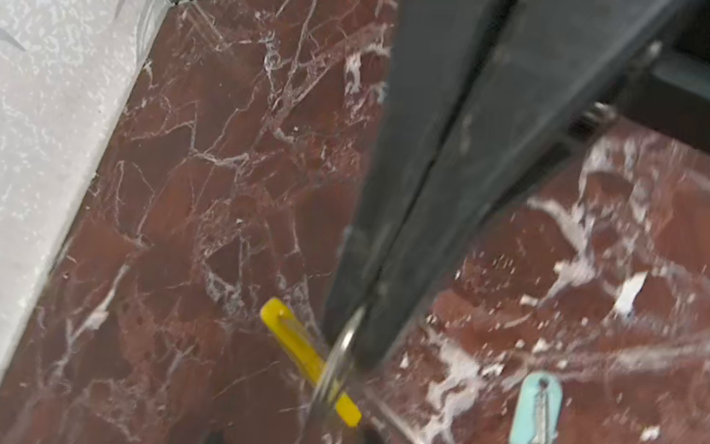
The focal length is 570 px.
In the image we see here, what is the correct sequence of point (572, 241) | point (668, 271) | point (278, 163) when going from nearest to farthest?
point (668, 271) → point (572, 241) → point (278, 163)

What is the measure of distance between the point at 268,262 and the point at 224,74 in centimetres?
26.0

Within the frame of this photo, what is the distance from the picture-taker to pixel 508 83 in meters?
0.084

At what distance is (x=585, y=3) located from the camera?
82 millimetres

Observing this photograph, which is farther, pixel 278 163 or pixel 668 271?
pixel 278 163

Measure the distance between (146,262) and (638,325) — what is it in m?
0.416

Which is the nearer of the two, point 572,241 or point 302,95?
point 572,241

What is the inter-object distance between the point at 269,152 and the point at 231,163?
0.044 metres

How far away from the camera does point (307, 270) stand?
0.480m

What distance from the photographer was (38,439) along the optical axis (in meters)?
0.511

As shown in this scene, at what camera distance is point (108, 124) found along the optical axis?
2.313ft

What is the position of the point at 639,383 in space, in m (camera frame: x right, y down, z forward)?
(0.156, 0.080, 0.359)

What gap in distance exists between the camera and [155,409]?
1.567 ft

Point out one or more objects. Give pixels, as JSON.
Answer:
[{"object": "keyring", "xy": [343, 350]}]

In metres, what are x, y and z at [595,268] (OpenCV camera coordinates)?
(0.150, 0.024, 0.394)

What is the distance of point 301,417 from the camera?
42.6 cm

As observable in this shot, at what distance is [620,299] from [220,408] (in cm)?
28.8

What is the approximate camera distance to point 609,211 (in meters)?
0.406
